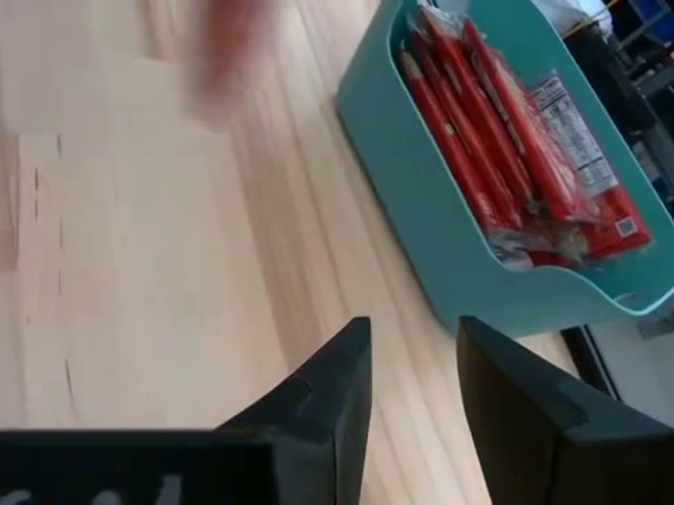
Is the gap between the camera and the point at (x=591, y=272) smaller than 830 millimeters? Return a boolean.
true
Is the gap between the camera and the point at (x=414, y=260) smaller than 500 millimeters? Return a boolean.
true
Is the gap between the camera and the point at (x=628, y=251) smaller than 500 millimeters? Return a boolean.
true
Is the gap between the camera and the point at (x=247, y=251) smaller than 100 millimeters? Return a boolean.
false
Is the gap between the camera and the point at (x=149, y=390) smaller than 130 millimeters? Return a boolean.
false
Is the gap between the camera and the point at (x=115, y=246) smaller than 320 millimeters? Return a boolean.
true
